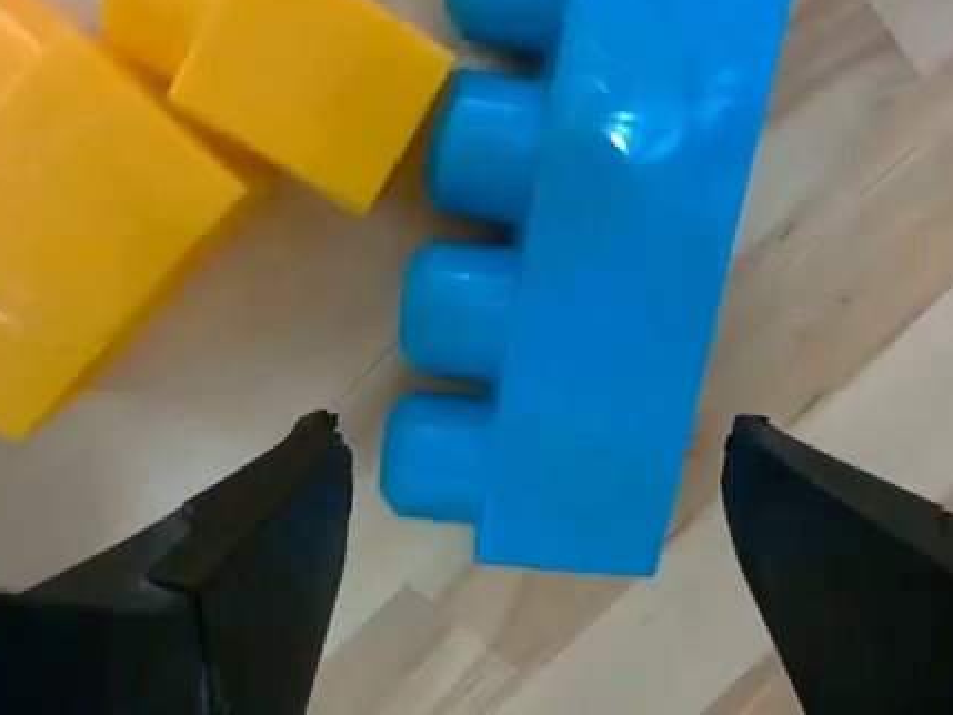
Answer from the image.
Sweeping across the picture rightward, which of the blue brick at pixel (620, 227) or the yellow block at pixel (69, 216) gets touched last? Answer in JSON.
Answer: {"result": "the blue brick"}
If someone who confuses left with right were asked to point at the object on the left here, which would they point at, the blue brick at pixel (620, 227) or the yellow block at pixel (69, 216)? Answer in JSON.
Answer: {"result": "the blue brick"}
